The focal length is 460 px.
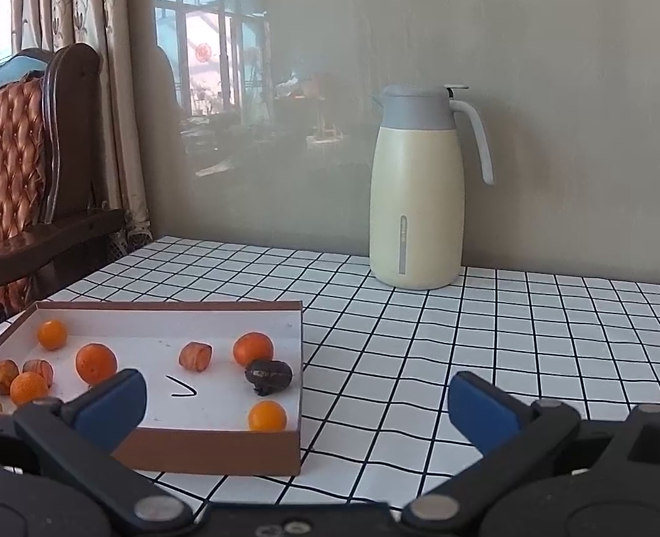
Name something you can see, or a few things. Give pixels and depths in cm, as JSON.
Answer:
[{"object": "checked tablecloth", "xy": [561, 353], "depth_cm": 46.8}, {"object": "grey wall", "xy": [551, 173], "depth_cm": 64.6}, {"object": "orange", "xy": [268, 416], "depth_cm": 35.6}]

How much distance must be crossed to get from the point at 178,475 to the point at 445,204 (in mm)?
454

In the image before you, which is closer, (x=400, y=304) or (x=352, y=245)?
(x=400, y=304)

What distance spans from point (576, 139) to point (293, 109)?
1.508ft

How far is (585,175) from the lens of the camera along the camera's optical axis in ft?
2.06

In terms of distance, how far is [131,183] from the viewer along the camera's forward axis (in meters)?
0.86

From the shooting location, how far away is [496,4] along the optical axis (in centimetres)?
58.7

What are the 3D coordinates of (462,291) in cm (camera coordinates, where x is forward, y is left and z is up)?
(62.8, -18.2, -3.2)

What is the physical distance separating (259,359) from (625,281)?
593 mm

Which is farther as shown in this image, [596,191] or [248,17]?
[248,17]

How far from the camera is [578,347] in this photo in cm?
47.7

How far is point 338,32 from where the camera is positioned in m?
0.68

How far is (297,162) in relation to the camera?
0.78 metres

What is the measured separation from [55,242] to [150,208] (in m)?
0.26

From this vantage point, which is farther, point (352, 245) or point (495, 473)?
point (352, 245)

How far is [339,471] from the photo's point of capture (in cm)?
33.1

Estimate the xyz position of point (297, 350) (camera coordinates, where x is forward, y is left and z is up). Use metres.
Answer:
(0.490, 0.034, -0.087)

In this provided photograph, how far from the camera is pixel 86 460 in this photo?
0.06m
